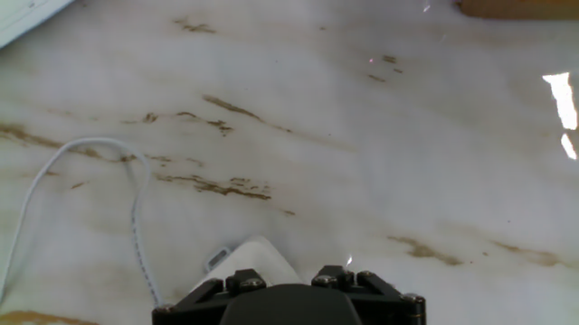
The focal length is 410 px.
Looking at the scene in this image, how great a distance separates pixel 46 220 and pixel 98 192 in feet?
0.153

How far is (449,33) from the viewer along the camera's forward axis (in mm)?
304

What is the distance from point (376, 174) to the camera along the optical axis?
30.8cm

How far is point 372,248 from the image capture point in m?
0.308

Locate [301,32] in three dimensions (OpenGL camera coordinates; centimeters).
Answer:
(0.7, 10.3, -31.0)

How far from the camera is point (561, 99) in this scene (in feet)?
0.986

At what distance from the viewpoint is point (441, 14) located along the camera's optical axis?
0.999ft

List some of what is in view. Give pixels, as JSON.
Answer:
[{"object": "power cord", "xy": [101, 141]}, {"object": "small white plug", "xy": [256, 262]}]

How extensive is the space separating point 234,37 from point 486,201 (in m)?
0.225

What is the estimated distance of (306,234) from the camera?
31.0 centimetres

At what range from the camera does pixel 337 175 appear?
0.309 m

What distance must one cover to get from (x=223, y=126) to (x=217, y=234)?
83 millimetres

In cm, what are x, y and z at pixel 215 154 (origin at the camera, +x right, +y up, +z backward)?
(-5.9, 1.0, -31.3)

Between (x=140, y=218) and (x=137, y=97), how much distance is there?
0.306 ft

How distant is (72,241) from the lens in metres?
0.318
